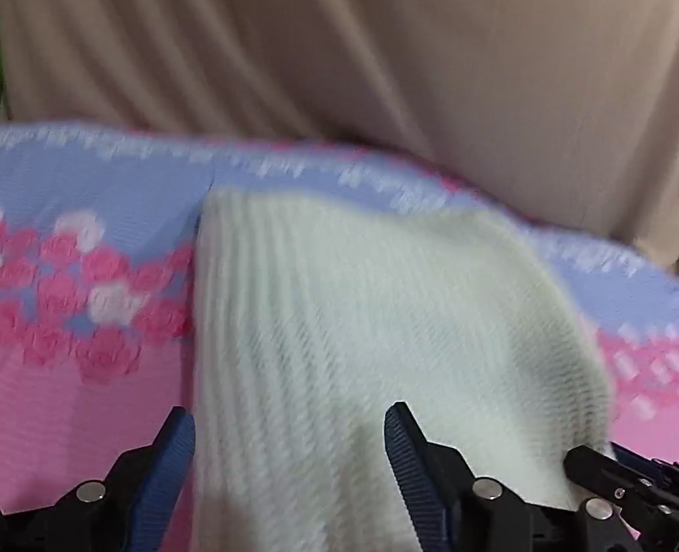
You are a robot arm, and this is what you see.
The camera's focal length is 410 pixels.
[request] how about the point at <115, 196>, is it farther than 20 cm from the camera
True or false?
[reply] True.
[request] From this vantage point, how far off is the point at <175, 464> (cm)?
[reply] That's 8.7 cm.
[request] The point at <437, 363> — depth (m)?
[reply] The camera is 0.170 m from the point at <437, 363>.
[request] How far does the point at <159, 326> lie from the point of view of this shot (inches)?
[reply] Its depth is about 8.0 in.
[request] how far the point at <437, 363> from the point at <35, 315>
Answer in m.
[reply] 0.207 m
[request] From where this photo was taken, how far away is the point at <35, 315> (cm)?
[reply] I'd estimate 17.1 cm.
